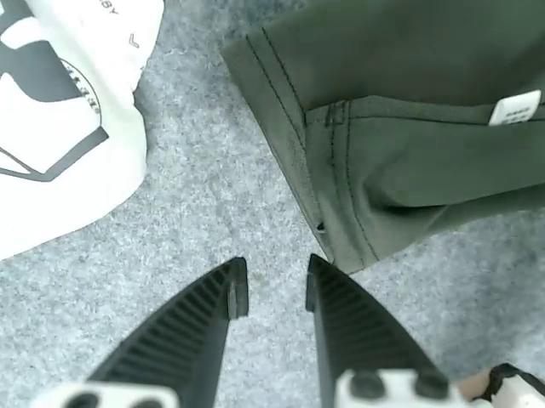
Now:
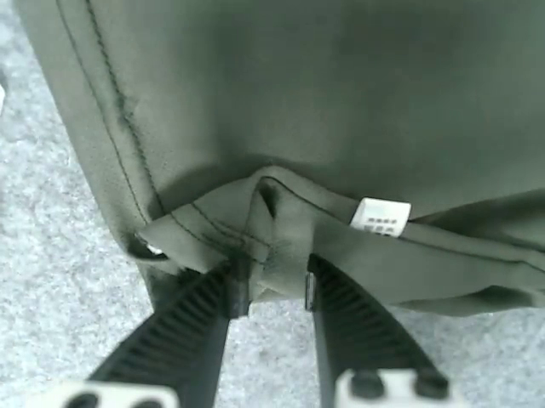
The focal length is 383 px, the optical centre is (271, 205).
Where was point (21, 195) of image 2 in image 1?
[171, 106]
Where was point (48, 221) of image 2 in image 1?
[191, 129]
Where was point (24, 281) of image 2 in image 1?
[170, 197]
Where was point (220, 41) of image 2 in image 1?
out of view
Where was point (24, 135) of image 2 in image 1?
[173, 47]
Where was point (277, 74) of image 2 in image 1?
out of view
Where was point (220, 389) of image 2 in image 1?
hidden
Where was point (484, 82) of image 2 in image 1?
out of view
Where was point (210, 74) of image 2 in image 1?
out of view
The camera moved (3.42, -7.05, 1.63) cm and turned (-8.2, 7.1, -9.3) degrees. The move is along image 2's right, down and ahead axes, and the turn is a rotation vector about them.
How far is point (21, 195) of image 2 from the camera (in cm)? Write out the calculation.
Match in image 1: (171, 106)
Lens distortion: small
Without the rotation = (171, 106) rotated by (8.2, -7.1, 9.3) degrees = (136, 19)
Disparity in y = 19 − 195 = -176 px
Pixels from centre = 19 − 205 = -186 px
Depth = (focal length × move down − pixels from centre × move ahead) ÷ disparity = (383 × (-7.05) − (-186) × 1.63) ÷ (-176) = (-2700.15 − (-303.18)) ÷ (-176) = -2396.97 ÷ (-176) = 13.6 cm
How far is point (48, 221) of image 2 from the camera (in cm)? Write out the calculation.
Match in image 1: (191, 129)
Lens distortion: small
Without the rotation = (191, 129) rotated by (8.2, -7.1, 9.3) degrees = (155, 49)
Disparity in y = 49 − 221 = -172 px
Pixels from centre = 49 − 205 = -156 px
Depth = (focal length × move down − pixels from centre × move ahead) ÷ disparity = (383 × (-7.05) − (-156) × 1.63) ÷ (-172) = (-2700.15 − (-254.28)) ÷ (-172) = -2445.87 ÷ (-172) = 14.2 cm
